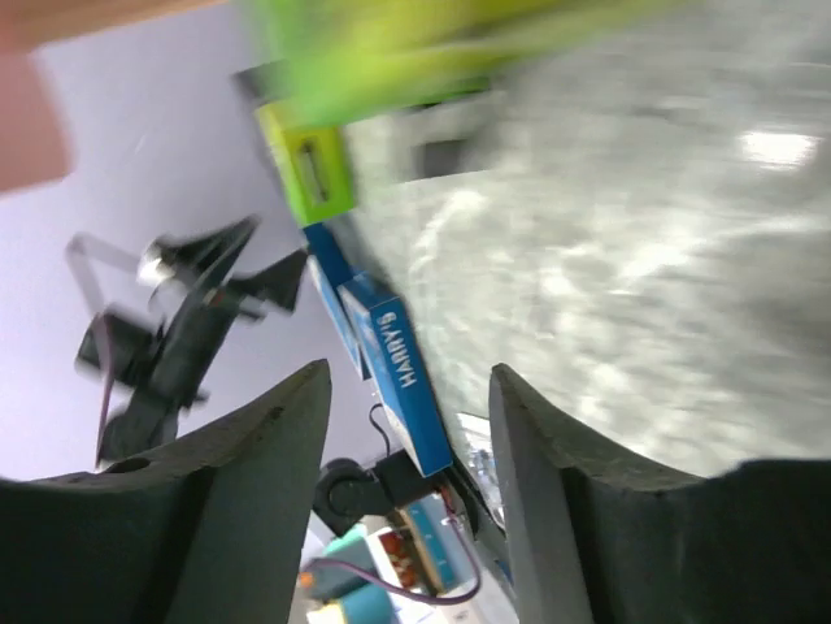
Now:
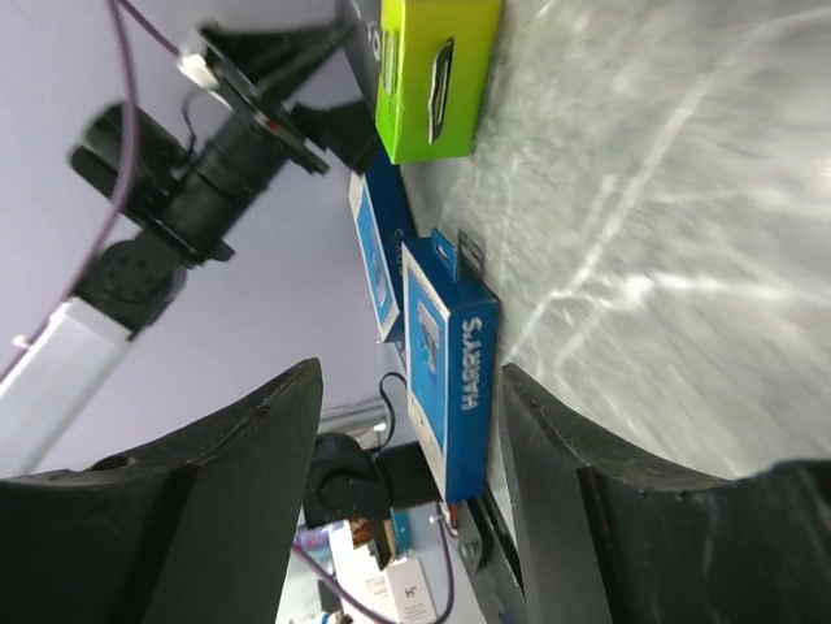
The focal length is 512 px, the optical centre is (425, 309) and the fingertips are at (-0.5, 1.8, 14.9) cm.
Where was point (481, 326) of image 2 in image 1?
[395, 318]
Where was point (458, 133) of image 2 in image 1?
[341, 194]
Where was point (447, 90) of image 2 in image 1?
[321, 169]
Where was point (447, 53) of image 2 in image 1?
[311, 147]
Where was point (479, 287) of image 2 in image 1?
[388, 292]
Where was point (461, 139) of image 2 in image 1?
[344, 197]
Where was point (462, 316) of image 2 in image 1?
[377, 313]
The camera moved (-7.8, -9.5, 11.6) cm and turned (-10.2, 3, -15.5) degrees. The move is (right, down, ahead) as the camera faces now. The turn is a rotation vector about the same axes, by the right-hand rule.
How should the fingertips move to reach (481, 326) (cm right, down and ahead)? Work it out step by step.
In image 1: (395, 318)
Lens distortion: small
With the camera's turn undone = (395, 318) rotated by (10.2, -3, 15.5) degrees = (379, 215)
Disparity in y = 215 − 326 = -111 px
Pixels from centre = 215 − 309 = -94 px
Depth = (focal length × move down − pixels from centre × move ahead) ÷ disparity = (512 × (-9.5) − (-94) × 11.6) ÷ (-111) = (-4864 − (-1090.4)) ÷ (-111) = -3773.6 ÷ (-111) = 34.0 cm
Right of the camera = (x − centre x) × depth ÷ focal length = (481 − 425) × 34.0 ÷ 512 = 3.7 cm
Down from the camera = (y − centre y) × depth ÷ focal length = (326 − 309) × 34.0 ÷ 512 = 1.1 cm
Offset = (right, down, depth) − fingertips = (3.7, 1.1, 34.0) − (-0.5, 1.8, 14.9) = (4.2, -0.7, 19.1) cm
Between the fingers? no
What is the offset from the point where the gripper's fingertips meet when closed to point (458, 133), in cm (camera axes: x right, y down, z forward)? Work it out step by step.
In image 1: (341, 194)
Lens distortion: small
With the camera's turn undone = (341, 194) rotated by (10.2, -3, 15.5) degrees = (357, 69)
Disparity in x = 357 − 458 = -101 px
Pixels from centre = 357 − 425 = -68 px
Depth = (focal length × move right − pixels from centre × move ahead) ÷ disparity = (512 × (-7.8) − (-68) × 11.6) ÷ (-101) = (-3993.6 − (-788.8)) ÷ (-101) = -3204.8 ÷ (-101) = 31.7 cm
Right of the camera = (x − centre x) × depth ÷ focal length = (458 − 425) × 31.7 ÷ 512 = 2.0 cm
Down from the camera = (y − centre y) × depth ÷ focal length = (133 − 309) × 31.7 ÷ 512 = -10.9 cm
Offset = (right, down, depth) − fingertips = (2.0, -10.9, 31.7) − (-0.5, 1.8, 14.9) = (2.5, -12.7, 16.8) cm
Between the fingers? no
